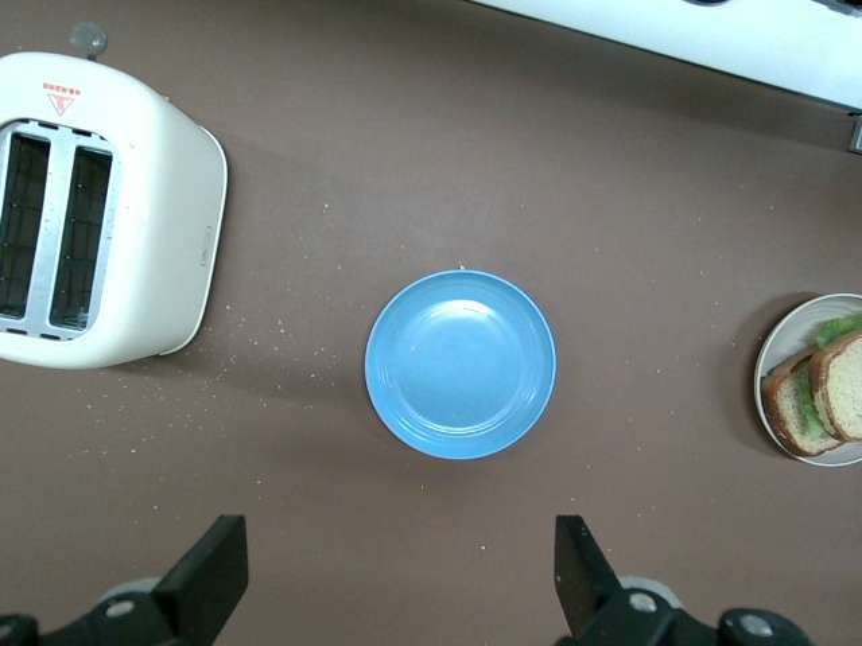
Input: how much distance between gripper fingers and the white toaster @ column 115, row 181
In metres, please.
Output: 0.34 metres.
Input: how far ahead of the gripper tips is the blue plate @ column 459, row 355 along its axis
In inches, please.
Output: 15 inches.
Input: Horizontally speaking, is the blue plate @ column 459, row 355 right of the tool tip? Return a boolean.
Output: True
